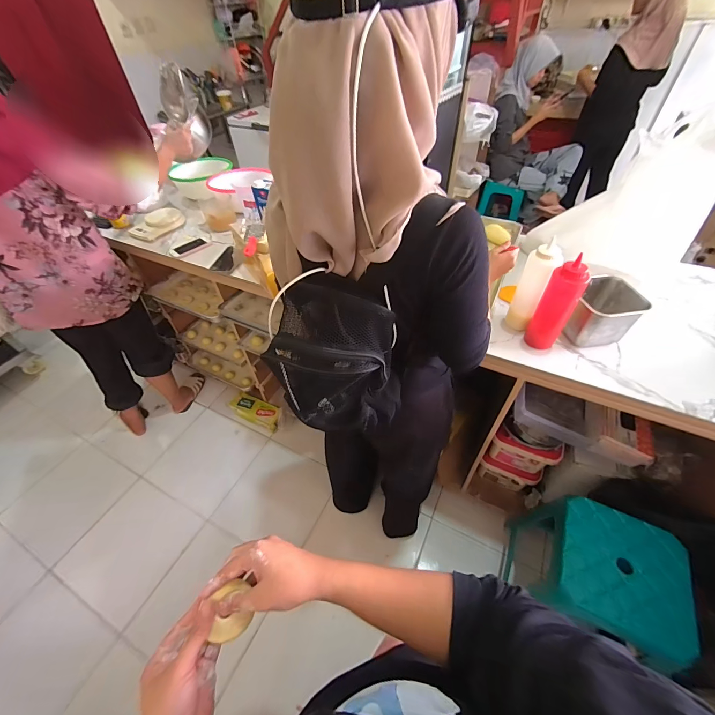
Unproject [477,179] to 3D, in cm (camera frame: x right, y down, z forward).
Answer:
(83.0, -122.5, 223.7)

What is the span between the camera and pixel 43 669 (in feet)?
3.593

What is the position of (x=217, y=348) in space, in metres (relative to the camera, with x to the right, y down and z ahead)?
(-0.612, -0.039, 1.421)

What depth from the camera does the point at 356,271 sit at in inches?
19.91

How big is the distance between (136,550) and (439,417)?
1.222m

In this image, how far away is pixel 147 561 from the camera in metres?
1.182

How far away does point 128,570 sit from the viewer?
115.4cm

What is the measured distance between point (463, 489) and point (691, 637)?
2.113ft

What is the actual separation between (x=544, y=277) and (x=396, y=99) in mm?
503

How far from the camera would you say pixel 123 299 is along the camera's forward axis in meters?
1.116

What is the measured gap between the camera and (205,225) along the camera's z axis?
1210mm

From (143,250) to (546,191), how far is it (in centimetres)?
246.3

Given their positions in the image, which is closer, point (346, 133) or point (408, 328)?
point (346, 133)

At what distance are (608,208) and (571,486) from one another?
2.748ft

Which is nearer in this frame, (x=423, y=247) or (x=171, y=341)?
(x=423, y=247)

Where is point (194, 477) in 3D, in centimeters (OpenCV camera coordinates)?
(-69.5, 51.3, 138.2)

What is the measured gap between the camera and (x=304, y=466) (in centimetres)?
139.3

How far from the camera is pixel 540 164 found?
228.7cm

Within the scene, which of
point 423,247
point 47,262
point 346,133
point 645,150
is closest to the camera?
point 346,133

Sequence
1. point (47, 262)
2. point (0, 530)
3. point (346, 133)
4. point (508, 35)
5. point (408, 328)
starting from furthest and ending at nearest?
point (508, 35)
point (0, 530)
point (47, 262)
point (408, 328)
point (346, 133)

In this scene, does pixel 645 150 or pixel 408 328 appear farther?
pixel 645 150

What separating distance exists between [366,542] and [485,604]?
100.8cm

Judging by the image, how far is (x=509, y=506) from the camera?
1.207 m
